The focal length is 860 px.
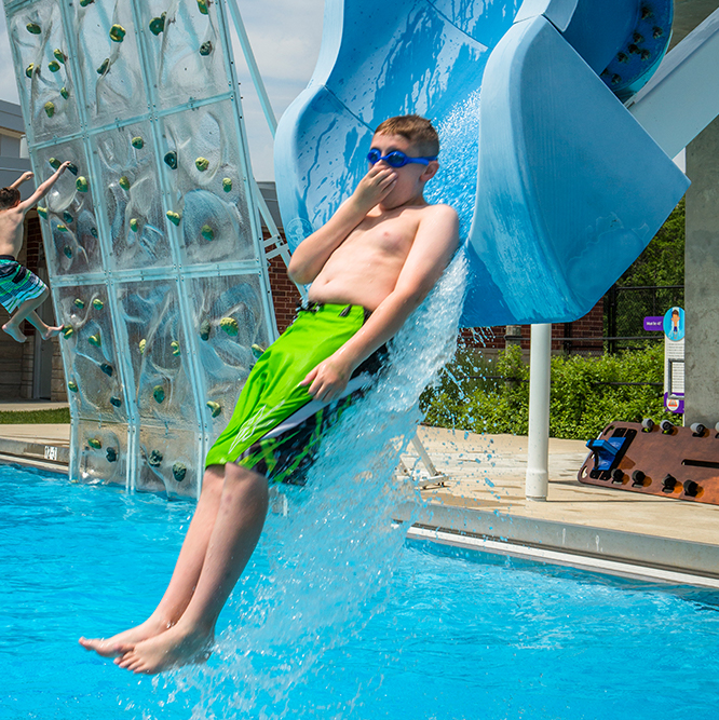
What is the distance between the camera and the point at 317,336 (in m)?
2.50

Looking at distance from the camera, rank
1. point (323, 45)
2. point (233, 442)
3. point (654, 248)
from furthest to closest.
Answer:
point (654, 248) → point (323, 45) → point (233, 442)

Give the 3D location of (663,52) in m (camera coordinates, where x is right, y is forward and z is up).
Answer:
(1.06, 2.99, 1.07)

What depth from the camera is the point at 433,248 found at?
97.2 inches

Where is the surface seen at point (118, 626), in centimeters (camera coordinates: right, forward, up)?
(-119, 423, -131)

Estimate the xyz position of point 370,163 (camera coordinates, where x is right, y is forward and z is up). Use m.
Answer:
(0.03, 2.62, 0.60)

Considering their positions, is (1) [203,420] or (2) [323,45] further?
(1) [203,420]

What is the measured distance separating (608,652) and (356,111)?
8.40 feet

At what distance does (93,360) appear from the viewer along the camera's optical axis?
25.4 ft

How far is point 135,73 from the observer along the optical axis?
22.1 feet

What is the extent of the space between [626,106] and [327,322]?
129 centimetres

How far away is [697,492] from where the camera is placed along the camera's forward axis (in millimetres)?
6434

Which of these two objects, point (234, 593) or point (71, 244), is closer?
point (234, 593)

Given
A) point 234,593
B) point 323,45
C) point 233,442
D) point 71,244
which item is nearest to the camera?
point 233,442

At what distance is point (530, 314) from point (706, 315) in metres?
5.65

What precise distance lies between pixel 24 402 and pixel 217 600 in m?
14.6

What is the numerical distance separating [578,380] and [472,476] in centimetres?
407

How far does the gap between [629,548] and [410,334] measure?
274cm

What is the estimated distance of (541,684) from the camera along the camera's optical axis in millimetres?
3520

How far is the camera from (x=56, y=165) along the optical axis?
750 cm

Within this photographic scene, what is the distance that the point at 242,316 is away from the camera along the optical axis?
6.39 m

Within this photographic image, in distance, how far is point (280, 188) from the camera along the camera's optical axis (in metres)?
3.11

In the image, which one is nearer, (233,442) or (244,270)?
(233,442)
